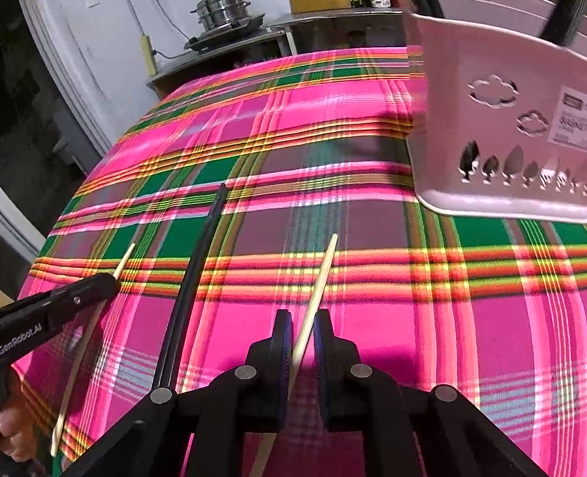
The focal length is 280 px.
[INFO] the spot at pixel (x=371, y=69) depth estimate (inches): 12.3
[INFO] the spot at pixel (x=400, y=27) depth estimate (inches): 40.1
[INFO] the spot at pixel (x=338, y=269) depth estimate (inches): 5.6
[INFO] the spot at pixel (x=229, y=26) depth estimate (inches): 36.8
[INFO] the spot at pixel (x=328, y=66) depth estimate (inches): 14.3
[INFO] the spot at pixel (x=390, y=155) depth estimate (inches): 7.4
